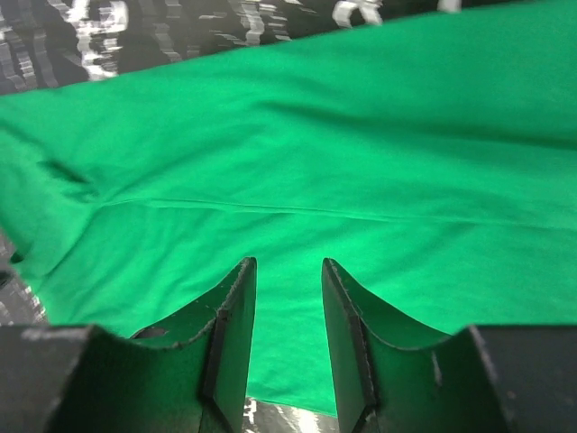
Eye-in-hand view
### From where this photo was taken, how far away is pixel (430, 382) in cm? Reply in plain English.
The camera is 4.4 cm from pixel (430, 382).

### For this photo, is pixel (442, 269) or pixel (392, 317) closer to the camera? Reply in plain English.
Going with pixel (392, 317).

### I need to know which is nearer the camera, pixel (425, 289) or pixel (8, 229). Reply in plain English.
Pixel (425, 289), it seems.

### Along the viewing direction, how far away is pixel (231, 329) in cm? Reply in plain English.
That's 8.9 cm.

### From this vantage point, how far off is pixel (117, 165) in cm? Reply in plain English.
Maybe 30.8 cm.

